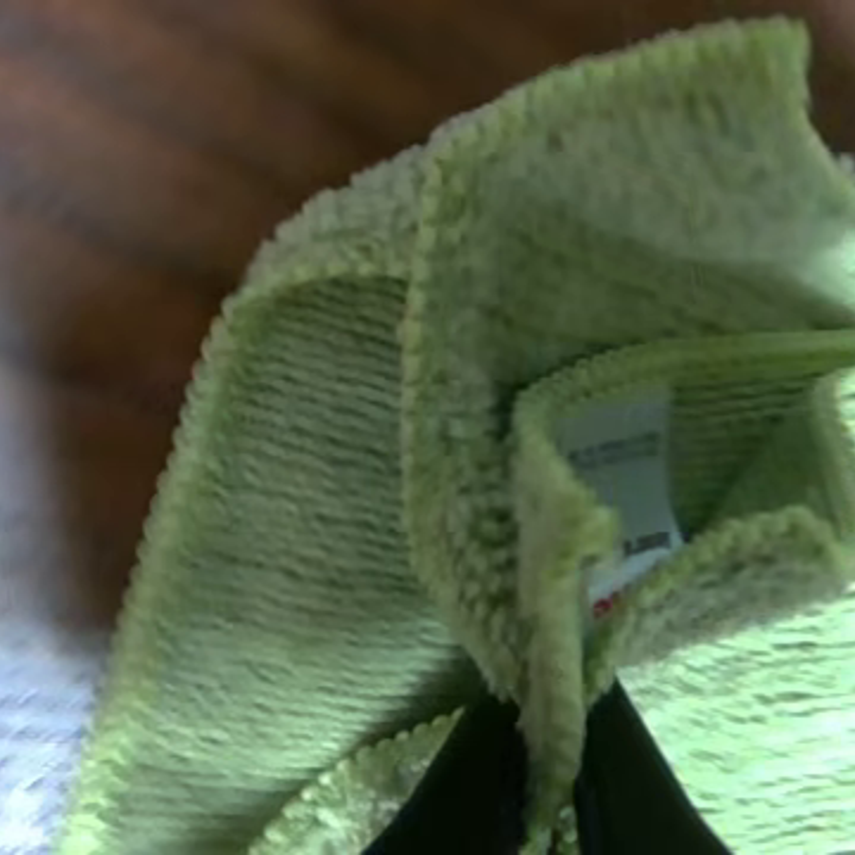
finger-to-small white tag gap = 3.5 cm
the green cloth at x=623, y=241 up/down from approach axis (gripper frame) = up 5.2 cm
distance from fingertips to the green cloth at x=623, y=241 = 5.7 cm
